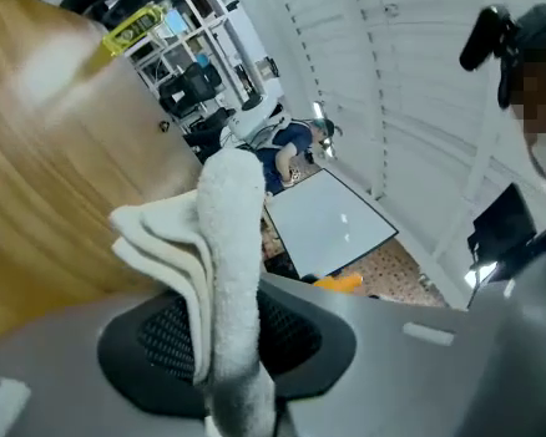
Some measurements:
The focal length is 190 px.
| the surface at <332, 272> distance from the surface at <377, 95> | 2.4 meters |
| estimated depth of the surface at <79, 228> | 0.1 meters |
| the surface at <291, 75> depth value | 3.3 meters |
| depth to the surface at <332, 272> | 1.6 meters |
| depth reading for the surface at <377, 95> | 2.2 meters |
